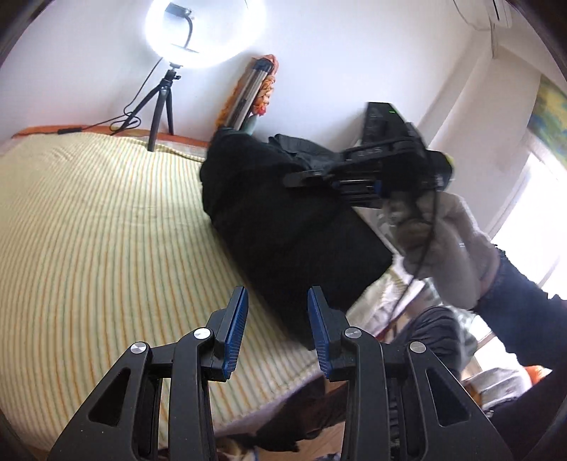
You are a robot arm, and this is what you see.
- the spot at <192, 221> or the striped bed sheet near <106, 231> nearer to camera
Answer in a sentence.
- When the spot at <192, 221> and the striped bed sheet near <106, 231> are compared by distance to the camera, the closer is the striped bed sheet near <106, 231>.
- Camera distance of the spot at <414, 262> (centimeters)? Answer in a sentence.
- From the viewpoint of this photo, the spot at <414, 262> is 16.0cm away.
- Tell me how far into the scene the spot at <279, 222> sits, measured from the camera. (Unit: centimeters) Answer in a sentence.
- In camera coordinates, the spot at <279, 222> has a depth of 18.5cm.
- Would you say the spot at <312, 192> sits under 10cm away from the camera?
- no
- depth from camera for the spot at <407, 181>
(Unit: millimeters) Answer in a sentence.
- The distance between the lens and the spot at <407, 181> is 149mm.
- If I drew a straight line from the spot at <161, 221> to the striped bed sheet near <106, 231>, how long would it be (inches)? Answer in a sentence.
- In the real scene, the spot at <161, 221> and the striped bed sheet near <106, 231> are separated by 3.2in, point to point.
